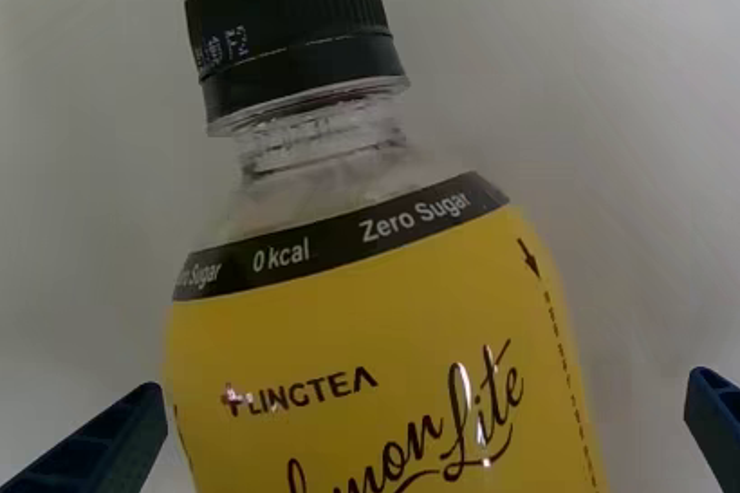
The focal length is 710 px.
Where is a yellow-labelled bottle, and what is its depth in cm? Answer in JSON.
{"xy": [383, 419], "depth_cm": 8.5}
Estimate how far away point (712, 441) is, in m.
0.133
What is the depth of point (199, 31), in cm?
10.4
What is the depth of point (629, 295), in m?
0.150
